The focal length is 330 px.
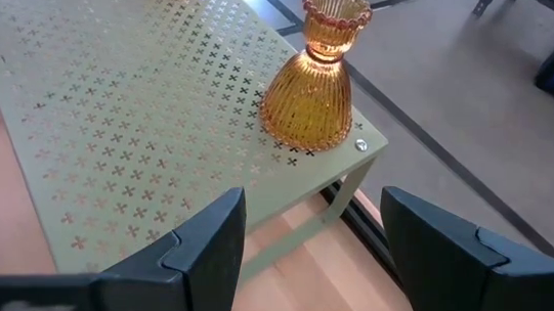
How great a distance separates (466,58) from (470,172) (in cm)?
94.0

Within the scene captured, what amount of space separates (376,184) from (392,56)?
0.958 m

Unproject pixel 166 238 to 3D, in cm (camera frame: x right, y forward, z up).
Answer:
(-2.4, 7.3, -1.8)

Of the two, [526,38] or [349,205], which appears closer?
[349,205]

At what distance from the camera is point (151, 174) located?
206mm

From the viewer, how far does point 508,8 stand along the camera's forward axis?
254.9cm

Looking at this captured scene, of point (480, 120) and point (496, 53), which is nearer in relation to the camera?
point (480, 120)

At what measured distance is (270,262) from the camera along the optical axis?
12.68 inches

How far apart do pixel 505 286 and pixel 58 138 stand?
9.35 inches

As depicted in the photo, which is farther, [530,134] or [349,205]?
[530,134]

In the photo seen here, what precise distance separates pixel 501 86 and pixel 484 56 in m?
0.280

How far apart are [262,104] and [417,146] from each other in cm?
152.6

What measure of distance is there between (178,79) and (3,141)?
0.239 meters

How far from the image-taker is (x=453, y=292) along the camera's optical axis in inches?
2.71

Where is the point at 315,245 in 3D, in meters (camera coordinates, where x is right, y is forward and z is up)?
(0.040, 0.338, -0.090)

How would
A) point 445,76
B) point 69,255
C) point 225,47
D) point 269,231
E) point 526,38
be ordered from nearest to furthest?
point 69,255
point 225,47
point 269,231
point 445,76
point 526,38

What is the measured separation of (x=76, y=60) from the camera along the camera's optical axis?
0.830ft

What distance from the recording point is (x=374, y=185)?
1.435m

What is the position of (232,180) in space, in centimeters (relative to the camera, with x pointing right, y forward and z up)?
(-2.7, 21.1, -1.6)

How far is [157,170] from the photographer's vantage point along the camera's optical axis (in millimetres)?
208

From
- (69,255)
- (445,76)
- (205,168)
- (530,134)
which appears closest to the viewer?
(69,255)

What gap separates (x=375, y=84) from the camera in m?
1.822

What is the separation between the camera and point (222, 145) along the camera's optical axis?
0.743 ft
